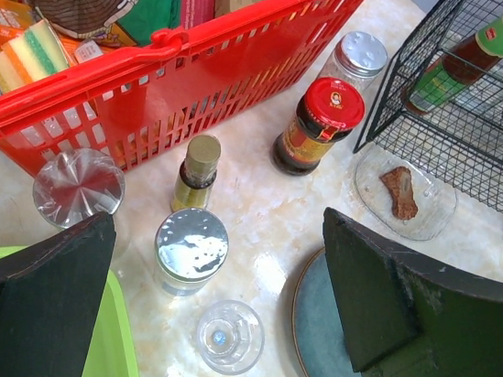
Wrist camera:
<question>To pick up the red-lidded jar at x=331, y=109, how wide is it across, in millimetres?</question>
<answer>56 millimetres.</answer>
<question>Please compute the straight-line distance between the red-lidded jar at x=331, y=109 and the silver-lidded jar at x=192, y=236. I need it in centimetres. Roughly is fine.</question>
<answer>20 centimetres.</answer>
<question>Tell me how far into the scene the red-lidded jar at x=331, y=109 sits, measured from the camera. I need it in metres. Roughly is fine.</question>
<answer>0.37 metres.</answer>
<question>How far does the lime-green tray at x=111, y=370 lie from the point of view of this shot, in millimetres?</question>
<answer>348 millimetres.</answer>
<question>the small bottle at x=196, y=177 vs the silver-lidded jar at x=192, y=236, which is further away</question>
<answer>The small bottle.</answer>
